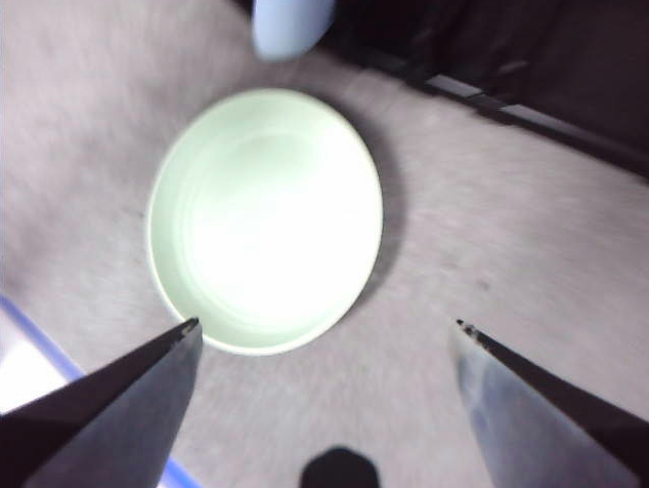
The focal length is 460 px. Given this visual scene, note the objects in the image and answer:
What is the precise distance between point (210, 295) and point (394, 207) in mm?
170

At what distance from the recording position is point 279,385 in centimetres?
35.8

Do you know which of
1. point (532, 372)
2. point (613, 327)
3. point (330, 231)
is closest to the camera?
point (532, 372)

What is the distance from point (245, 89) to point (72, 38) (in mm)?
222

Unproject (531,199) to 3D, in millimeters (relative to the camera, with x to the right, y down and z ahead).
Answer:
(137, -30, 304)

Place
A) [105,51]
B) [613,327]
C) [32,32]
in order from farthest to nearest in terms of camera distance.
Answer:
[32,32]
[105,51]
[613,327]

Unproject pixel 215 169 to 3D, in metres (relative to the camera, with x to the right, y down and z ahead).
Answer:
(-0.091, -0.062, 0.389)

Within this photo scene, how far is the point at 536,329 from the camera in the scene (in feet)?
0.969

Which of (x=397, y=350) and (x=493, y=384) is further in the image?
(x=397, y=350)

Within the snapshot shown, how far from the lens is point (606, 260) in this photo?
28.5 cm

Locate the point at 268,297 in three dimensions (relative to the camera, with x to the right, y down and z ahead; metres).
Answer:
(-0.044, 0.043, 0.368)

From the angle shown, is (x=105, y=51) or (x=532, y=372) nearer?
(x=532, y=372)

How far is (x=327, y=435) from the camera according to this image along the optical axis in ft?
1.118

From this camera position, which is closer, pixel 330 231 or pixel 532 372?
pixel 532 372

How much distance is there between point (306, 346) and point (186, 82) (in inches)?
10.17

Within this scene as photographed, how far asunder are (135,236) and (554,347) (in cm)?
35.1

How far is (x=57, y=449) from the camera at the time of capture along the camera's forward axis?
0.070 m

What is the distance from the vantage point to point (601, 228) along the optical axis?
0.287 m

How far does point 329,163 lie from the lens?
1.173ft

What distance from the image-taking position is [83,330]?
435 mm

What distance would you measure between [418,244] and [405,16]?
0.166 metres

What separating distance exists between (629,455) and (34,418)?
8.6 cm

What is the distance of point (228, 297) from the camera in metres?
0.382
